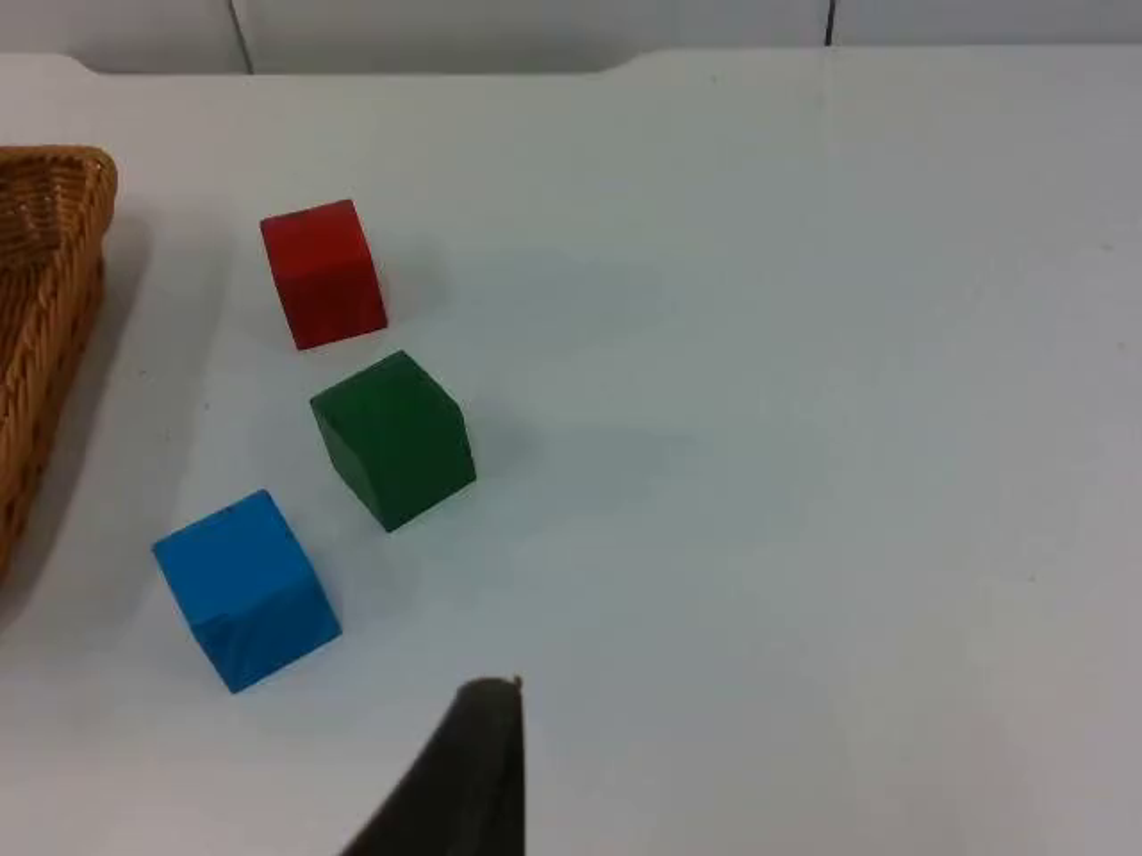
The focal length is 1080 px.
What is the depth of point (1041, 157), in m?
0.64
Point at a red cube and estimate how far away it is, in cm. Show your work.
Location: (323, 271)
Edge pixels: (307, 209), (342, 340)
Apparent size = √((342 − 307)² + (340 − 209)²) = 136 px
Physical size ≈ 6.9 cm
Depth = focal length × physical size / apparent size = 1080 × 6.9 / 136 = 54.8 cm
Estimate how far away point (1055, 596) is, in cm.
44.7
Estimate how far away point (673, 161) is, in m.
0.66
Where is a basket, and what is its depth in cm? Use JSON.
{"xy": [54, 198], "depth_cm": 59.2}
